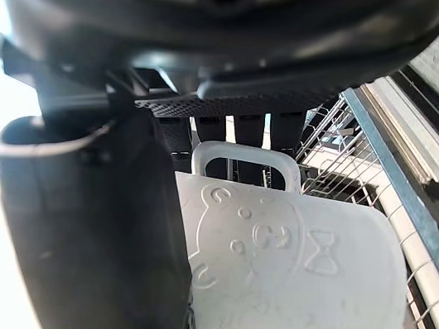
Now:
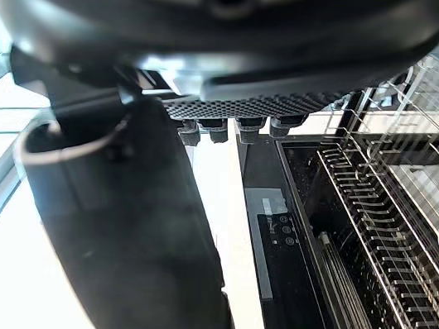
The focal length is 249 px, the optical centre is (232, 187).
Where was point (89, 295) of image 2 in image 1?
on the gripper
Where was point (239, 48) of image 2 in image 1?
on the gripper
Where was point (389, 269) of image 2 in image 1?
hidden
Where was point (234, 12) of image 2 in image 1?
on the gripper
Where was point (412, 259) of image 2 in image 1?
hidden
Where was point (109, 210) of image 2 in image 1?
on the gripper
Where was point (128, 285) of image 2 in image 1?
on the gripper
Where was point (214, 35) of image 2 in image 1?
on the gripper
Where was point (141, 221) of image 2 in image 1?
on the gripper
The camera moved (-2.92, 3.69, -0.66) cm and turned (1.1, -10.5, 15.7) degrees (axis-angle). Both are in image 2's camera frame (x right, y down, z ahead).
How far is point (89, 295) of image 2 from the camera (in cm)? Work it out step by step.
Same point in image 1: it moves with the camera, so can't triangulate
Estimated depth ≈ 5.4 cm
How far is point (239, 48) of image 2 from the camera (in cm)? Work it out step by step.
Same point in image 1: it moves with the camera, so can't triangulate
Estimated depth ≈ 4.5 cm
